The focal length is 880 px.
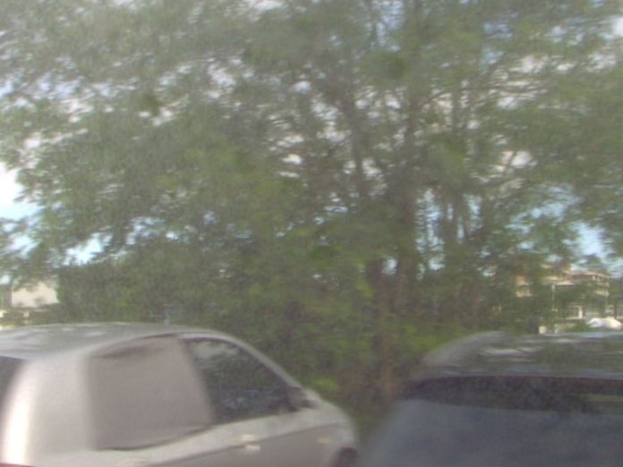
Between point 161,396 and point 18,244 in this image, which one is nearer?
point 161,396

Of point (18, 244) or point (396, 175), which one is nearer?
point (18, 244)

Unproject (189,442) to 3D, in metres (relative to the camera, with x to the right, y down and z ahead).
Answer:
(-0.60, 0.98, 4.17)

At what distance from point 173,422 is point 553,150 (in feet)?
17.8

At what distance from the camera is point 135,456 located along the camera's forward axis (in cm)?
367

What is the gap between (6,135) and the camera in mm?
6718

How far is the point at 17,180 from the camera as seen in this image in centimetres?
1099

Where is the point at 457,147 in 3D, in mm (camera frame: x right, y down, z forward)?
(1377, -773, 8621)

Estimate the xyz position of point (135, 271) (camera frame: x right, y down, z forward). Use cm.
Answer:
(-176, 36, 868)

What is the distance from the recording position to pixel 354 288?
292 inches

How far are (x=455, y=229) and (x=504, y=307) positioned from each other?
10.6 feet

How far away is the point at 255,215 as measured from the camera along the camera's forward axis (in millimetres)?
7322

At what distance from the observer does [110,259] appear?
10014 mm

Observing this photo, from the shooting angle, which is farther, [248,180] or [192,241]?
[192,241]

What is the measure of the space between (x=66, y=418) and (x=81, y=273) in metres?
5.22

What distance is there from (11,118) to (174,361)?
3.21m

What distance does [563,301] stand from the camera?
50.9ft

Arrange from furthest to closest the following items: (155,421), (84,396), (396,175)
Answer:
(396,175) > (155,421) > (84,396)

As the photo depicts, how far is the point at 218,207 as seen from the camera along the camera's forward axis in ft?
24.4

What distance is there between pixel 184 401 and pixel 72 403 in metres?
0.78

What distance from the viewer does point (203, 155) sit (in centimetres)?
782

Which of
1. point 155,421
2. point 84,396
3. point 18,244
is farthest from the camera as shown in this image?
point 18,244

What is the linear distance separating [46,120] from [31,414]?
394 cm
